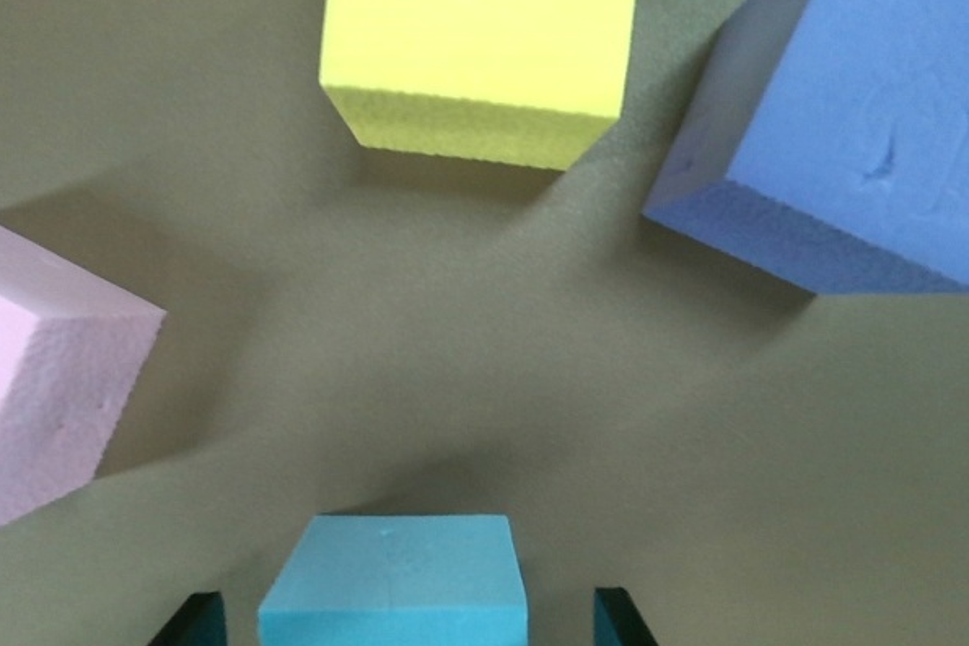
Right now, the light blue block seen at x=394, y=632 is 1.0 inches from the gripper tips.
